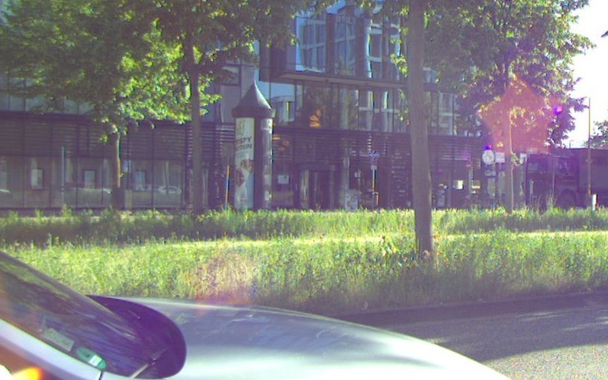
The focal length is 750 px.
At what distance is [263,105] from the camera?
29.9 meters

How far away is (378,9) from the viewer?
28.5 ft

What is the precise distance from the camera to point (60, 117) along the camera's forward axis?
4277 centimetres

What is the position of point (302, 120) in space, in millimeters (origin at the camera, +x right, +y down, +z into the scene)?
(13, -4181, 47557)

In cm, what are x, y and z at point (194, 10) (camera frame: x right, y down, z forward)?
(-256, -415, 1839)

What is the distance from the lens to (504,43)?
21456 millimetres

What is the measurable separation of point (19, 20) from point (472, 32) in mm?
16538

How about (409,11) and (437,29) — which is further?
(437,29)

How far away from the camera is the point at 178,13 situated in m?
18.4

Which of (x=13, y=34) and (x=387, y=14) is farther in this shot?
(x=13, y=34)

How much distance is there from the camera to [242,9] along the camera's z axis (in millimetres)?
18998

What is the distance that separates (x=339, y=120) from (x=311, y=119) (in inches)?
109

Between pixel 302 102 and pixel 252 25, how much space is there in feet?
129

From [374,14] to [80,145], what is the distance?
37.0 metres

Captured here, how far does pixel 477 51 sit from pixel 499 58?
1.67 meters

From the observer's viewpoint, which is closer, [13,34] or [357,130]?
[13,34]

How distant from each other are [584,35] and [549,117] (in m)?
13.5

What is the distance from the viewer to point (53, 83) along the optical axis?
2855 centimetres

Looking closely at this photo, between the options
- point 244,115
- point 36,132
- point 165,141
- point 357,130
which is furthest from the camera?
point 357,130

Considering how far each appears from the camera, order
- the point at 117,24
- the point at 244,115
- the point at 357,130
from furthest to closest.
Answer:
the point at 357,130, the point at 244,115, the point at 117,24

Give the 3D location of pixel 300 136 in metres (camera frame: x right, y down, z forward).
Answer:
(-0.13, -3.87, 56.31)

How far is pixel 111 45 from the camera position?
60.3 ft

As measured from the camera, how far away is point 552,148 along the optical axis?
38.7m
